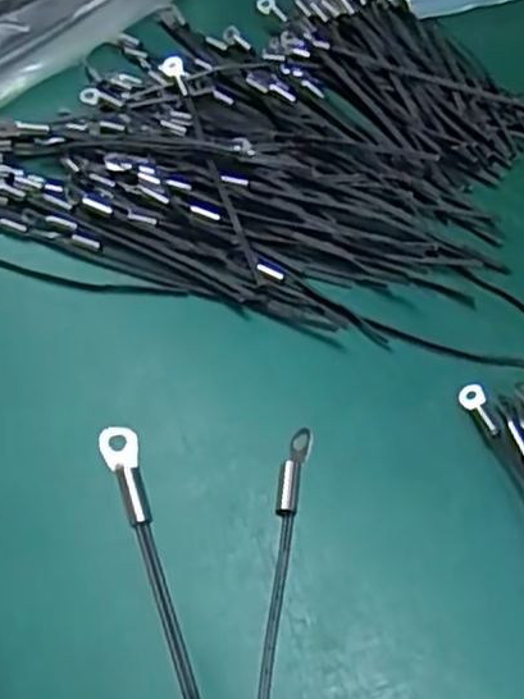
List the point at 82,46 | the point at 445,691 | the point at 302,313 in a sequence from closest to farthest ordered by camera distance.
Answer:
the point at 445,691 → the point at 302,313 → the point at 82,46

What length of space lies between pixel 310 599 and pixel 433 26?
0.262 meters

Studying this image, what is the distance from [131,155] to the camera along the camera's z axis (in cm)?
35.8

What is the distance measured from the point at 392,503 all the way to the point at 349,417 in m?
0.033

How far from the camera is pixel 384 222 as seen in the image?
0.327 meters

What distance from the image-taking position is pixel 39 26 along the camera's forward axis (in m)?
0.396

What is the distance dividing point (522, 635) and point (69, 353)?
182 millimetres

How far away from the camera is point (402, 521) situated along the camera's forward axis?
0.905ft

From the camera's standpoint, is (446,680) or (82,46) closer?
(446,680)

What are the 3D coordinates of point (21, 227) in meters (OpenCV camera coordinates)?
(-0.096, -0.049, 0.349)

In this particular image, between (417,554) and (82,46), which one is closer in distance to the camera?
(417,554)

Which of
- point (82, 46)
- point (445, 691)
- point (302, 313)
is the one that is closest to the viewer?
point (445, 691)

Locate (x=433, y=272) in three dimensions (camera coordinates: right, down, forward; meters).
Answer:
(0.064, -0.029, 0.316)

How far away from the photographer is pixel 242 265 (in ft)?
1.070

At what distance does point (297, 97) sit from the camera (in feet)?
1.213

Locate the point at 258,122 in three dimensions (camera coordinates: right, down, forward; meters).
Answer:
(-0.001, -0.096, 0.360)

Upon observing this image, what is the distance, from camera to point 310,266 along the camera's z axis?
0.323 m

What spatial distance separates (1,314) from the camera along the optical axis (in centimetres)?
33.3

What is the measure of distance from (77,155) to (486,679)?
25.1cm

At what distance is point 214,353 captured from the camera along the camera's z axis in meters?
0.314

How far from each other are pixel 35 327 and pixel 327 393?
0.373 feet

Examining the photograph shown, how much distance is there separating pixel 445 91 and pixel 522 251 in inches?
3.23
